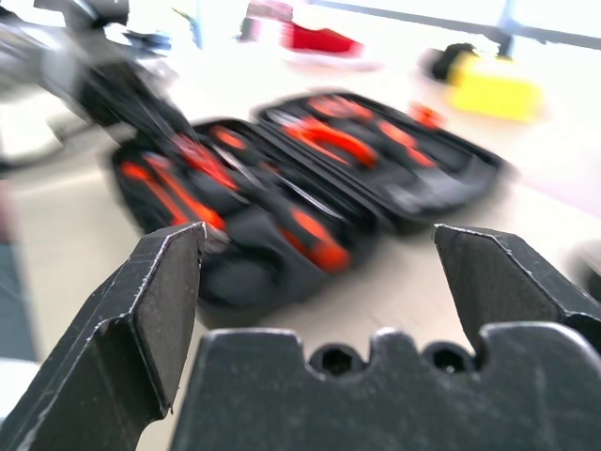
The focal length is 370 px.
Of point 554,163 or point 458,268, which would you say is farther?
point 554,163

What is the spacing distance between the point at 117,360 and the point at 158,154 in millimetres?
307

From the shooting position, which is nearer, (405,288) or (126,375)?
(126,375)

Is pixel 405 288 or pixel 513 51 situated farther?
pixel 513 51

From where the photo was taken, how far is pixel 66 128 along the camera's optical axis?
426 millimetres

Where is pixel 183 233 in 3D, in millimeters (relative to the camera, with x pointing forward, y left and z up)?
(88, 27, -3)

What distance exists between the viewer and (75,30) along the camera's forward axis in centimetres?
30.0

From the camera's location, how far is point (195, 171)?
32.2cm

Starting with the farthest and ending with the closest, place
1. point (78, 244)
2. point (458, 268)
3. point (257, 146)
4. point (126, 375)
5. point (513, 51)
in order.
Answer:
point (513, 51) → point (257, 146) → point (78, 244) → point (458, 268) → point (126, 375)

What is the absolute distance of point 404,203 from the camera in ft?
0.92

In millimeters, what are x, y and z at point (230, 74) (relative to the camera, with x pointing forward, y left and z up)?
(623, 113, 247)

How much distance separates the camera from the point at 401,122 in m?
0.39

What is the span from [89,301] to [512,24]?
102.4 cm

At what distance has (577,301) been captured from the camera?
60 mm

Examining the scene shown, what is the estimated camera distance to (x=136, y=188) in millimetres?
289

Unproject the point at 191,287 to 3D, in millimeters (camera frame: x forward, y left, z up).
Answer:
(90, 26, -16)

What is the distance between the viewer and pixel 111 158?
315 millimetres

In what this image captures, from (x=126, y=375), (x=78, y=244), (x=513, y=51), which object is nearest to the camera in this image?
(x=126, y=375)

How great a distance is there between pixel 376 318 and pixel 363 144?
185 millimetres

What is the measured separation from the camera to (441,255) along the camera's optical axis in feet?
0.34

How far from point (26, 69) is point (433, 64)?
21.28 inches

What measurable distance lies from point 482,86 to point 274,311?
0.43 m
